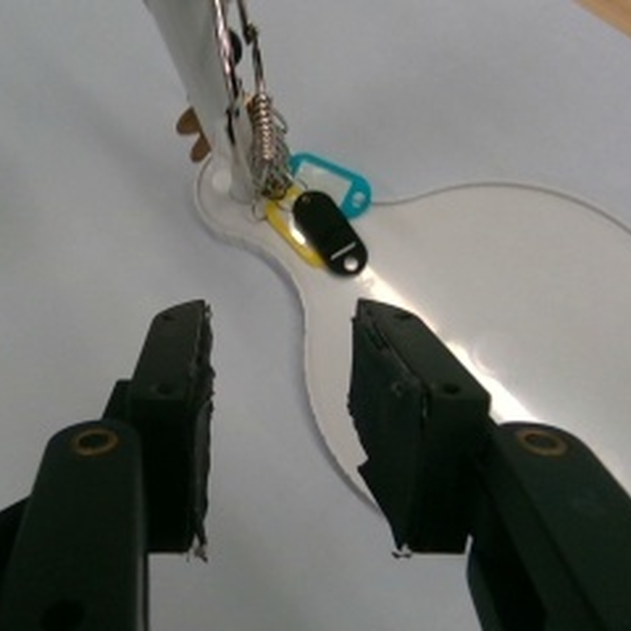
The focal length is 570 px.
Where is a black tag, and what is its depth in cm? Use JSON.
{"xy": [322, 219], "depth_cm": 28.8}
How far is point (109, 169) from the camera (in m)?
0.331
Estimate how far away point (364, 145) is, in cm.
30.2
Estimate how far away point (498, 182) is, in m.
0.279
